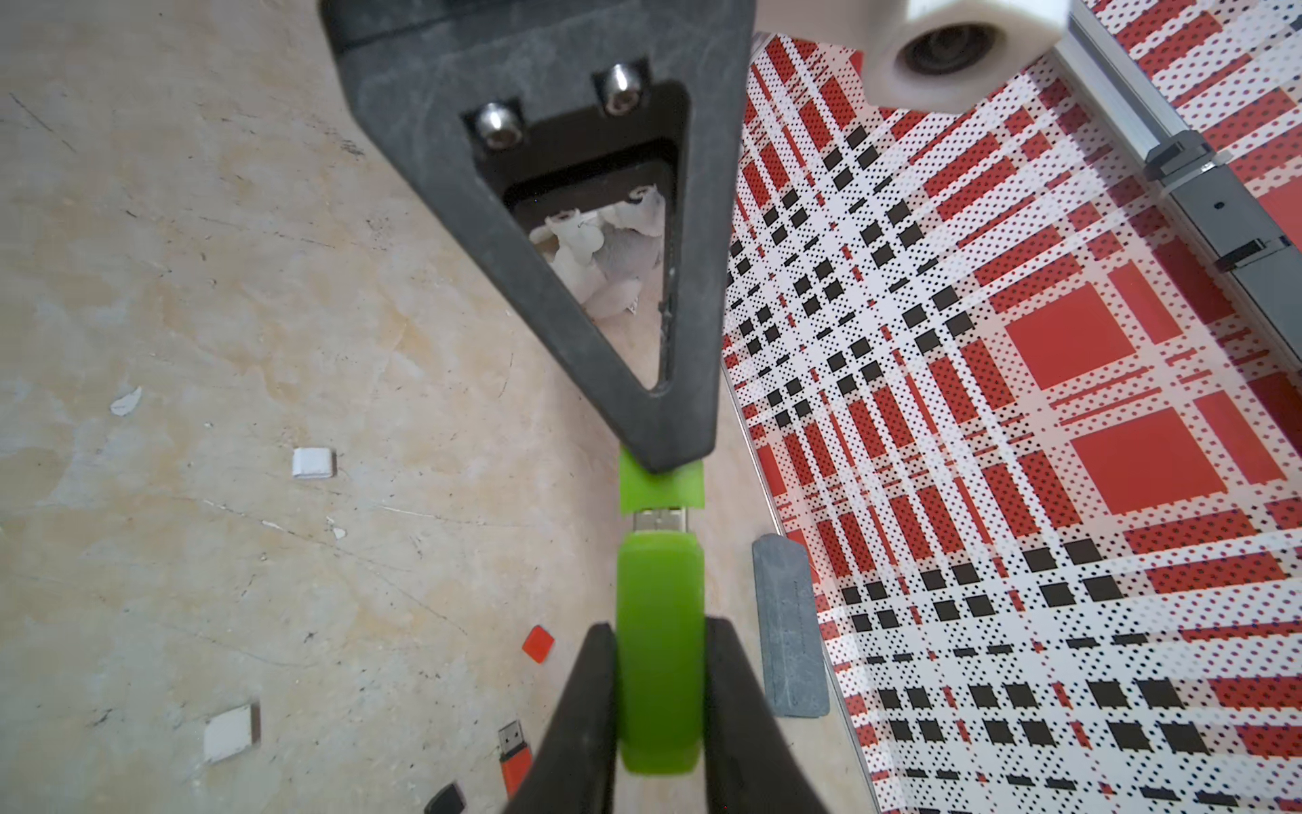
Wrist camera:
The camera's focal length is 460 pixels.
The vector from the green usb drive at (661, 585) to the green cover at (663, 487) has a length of 1.8 centimeters.
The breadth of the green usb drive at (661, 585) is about 1.7 centimeters.
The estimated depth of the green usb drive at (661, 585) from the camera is 9.1 centimeters.
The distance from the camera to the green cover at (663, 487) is 9.2 centimeters.
